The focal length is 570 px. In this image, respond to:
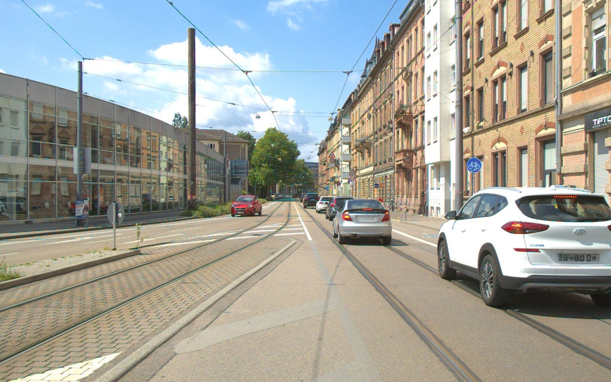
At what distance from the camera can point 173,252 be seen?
15.6 meters

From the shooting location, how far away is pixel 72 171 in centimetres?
3463

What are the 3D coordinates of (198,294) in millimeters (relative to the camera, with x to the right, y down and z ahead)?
(-1669, 1550, 8888)

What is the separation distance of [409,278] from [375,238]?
702cm

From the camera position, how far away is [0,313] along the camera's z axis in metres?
7.54

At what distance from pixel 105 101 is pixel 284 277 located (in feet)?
95.6

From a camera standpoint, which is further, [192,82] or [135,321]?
[192,82]

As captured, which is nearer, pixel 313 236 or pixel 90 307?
pixel 90 307

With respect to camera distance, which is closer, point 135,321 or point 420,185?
point 135,321

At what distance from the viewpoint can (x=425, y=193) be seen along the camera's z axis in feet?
131

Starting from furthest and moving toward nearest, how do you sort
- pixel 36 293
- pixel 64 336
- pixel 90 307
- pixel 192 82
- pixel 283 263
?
pixel 192 82, pixel 283 263, pixel 36 293, pixel 90 307, pixel 64 336

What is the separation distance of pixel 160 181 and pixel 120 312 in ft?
128

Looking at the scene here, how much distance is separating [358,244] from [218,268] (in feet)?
23.7

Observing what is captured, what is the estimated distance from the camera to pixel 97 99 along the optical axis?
35352 mm

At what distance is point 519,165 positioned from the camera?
948 inches

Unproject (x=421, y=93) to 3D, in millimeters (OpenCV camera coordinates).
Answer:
(8640, -6974, 42170)

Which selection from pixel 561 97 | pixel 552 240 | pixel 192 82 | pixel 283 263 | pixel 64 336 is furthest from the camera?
pixel 192 82

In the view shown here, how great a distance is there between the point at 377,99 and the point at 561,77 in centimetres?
4325

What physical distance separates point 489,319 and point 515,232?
1127 mm

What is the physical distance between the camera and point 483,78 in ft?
93.2

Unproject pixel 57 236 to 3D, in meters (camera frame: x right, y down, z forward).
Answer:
(-10.62, 1.84, 24.38)

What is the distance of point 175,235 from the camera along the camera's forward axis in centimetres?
2270

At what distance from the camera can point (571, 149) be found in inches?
764
